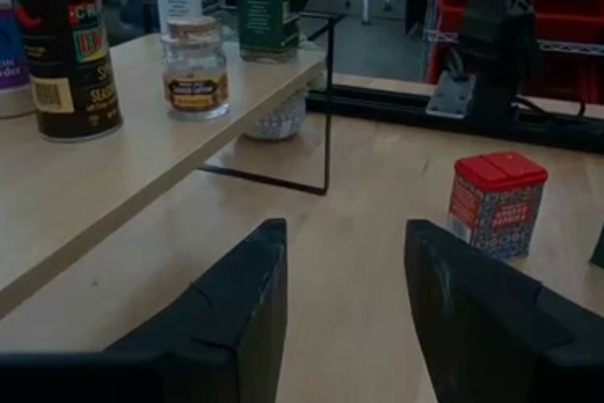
**Question:** If the jar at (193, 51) gets towed away from the middle of the image, which side goes last, left or right?
**Answer:** right

**Question:** Would pulling the jar to the right bring it closer to the centre of the photo?
**Answer:** yes

